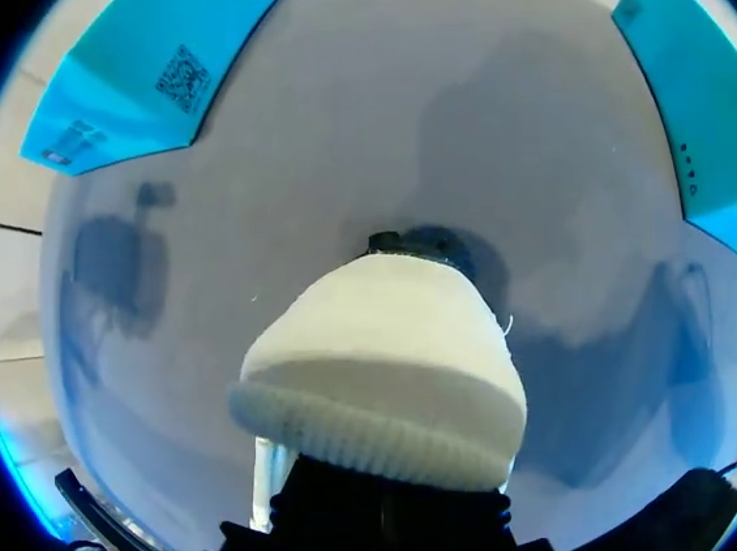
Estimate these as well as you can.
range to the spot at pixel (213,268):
157 mm
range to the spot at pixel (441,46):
141 mm
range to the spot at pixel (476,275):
135 mm
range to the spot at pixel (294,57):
157 mm
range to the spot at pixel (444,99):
140 mm
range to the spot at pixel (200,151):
165 mm
